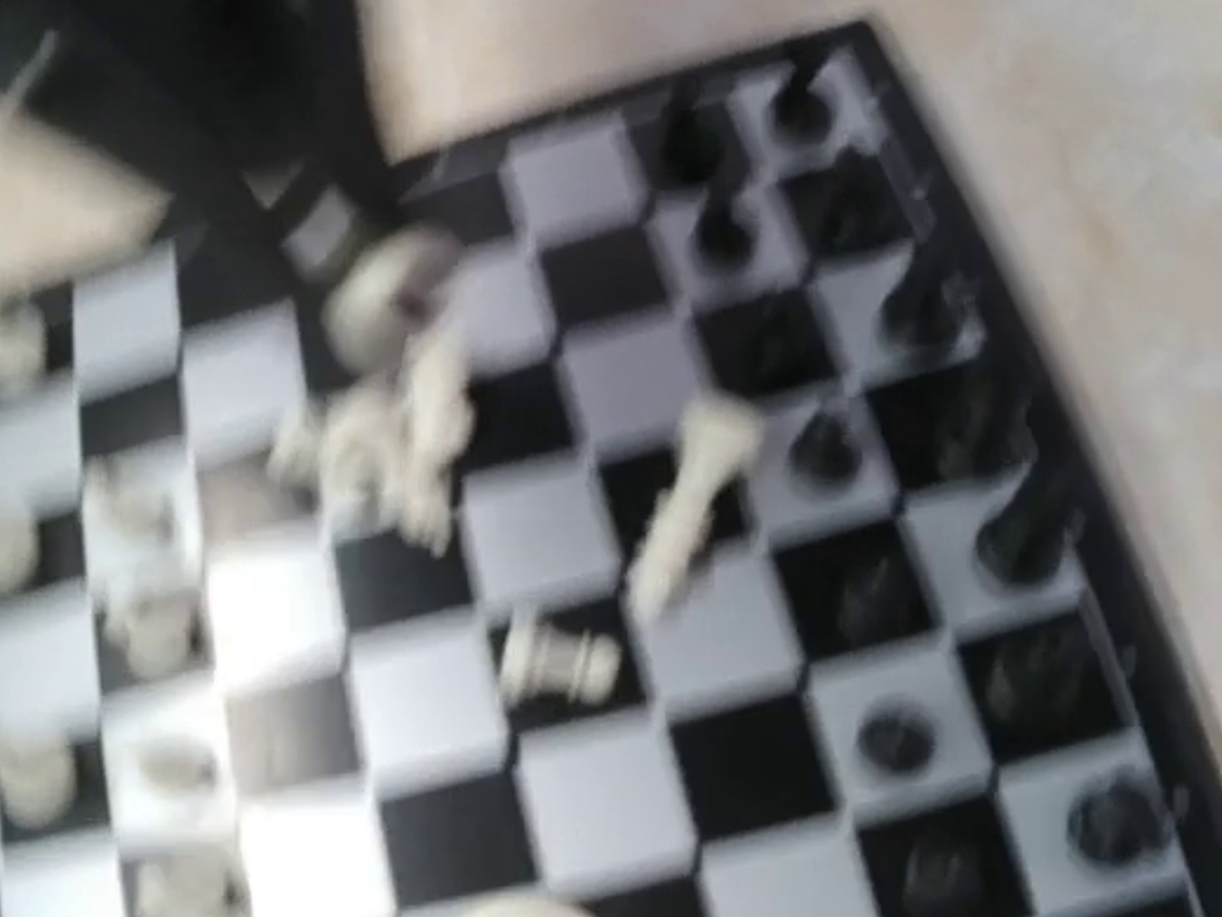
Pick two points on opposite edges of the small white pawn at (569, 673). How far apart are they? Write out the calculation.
Physical size ≈ 2.4 cm
Opposite edges: (504, 657), (614, 684)
Size in the image = √((614 − 504)² + (684 − 657)²) = 113 px
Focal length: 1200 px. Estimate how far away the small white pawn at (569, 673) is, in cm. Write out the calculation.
Distance = focal length × physical size ÷ size in the image = 1200 × 2.4 ÷ 113 = 25.5 cm
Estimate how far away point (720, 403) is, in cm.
27.3
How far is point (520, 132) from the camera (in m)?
0.316
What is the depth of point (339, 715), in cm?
26.4
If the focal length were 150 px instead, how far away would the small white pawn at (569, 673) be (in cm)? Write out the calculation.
Distance = focal length × physical size ÷ size in the image = 150 × 2.4 ÷ 113 = 3.2 cm
